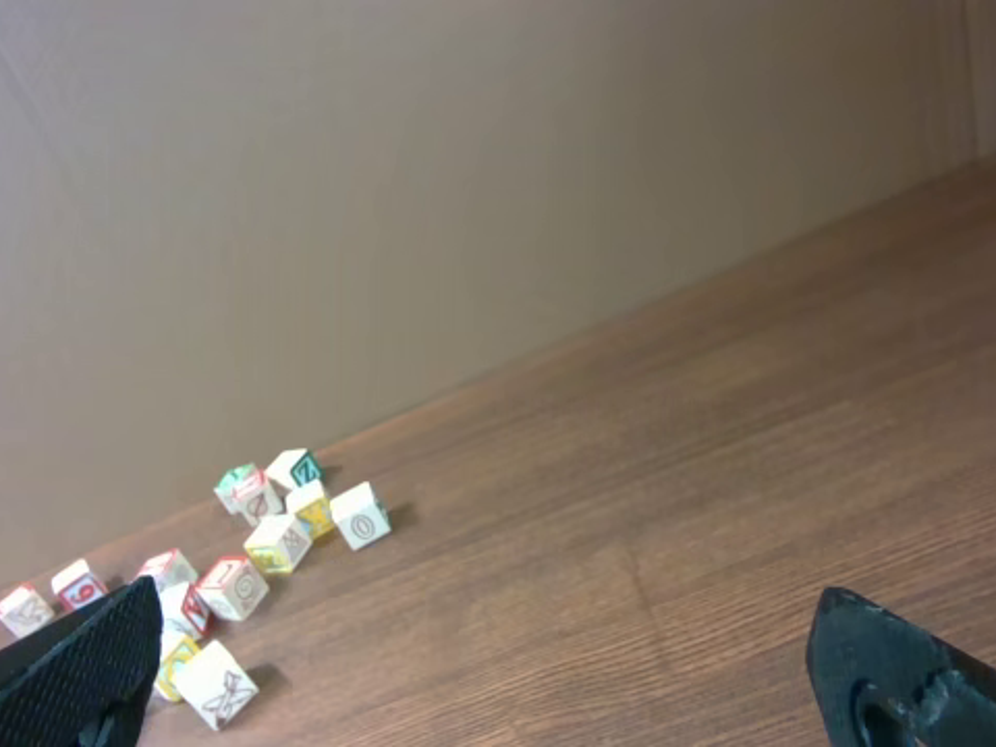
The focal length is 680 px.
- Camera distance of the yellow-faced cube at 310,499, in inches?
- 19.6 inches.
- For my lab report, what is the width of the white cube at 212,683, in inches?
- 1.3 inches.
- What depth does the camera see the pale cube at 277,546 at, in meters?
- 0.472 meters.
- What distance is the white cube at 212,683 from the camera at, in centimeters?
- 36.1 centimeters.
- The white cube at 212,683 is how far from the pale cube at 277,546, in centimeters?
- 12.0 centimeters.
